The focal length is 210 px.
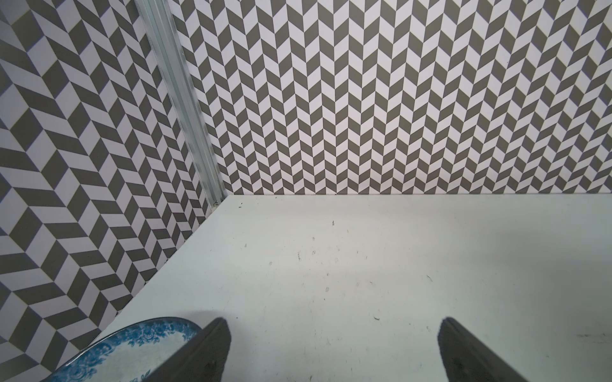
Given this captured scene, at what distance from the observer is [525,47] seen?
13.75 inches

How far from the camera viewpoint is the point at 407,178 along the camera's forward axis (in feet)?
1.554

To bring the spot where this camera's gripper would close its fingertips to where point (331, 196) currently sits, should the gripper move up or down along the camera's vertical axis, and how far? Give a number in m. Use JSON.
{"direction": "up", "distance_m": 0.061}

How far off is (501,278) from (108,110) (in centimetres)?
56.9

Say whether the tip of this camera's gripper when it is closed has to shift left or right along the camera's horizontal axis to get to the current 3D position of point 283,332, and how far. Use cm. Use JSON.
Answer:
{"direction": "left", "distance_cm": 4.1}

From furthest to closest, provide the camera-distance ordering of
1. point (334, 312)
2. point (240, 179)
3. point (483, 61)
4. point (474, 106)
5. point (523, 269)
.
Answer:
point (240, 179), point (474, 106), point (483, 61), point (523, 269), point (334, 312)

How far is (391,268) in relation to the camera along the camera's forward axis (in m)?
0.298

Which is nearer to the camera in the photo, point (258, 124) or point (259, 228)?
point (259, 228)

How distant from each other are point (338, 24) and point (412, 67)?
0.145 metres

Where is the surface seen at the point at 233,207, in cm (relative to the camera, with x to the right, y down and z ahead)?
(-18.4, 1.1, 44.8)

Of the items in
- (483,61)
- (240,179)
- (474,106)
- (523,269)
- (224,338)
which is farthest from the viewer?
(240,179)

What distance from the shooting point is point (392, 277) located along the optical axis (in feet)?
0.936

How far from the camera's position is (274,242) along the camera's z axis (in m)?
0.356

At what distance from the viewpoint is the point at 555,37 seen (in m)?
0.340

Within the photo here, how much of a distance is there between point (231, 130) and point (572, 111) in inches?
25.78

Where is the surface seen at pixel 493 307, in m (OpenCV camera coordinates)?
(0.198, 0.113, 0.245)

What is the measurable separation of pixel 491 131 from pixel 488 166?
0.232 ft

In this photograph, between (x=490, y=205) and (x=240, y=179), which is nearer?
(x=490, y=205)

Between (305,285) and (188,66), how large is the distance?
0.428 metres

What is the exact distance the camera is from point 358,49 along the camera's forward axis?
37.1 centimetres

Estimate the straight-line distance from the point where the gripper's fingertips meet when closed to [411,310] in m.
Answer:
0.193

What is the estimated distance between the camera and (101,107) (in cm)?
28.7

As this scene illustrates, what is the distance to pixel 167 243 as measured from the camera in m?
0.396

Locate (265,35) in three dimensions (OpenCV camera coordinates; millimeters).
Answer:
(-98, -274, 374)

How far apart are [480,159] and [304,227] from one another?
1.260 feet

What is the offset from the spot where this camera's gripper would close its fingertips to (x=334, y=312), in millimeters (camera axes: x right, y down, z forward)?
(15, 69, 152)

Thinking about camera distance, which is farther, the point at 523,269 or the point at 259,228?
the point at 259,228
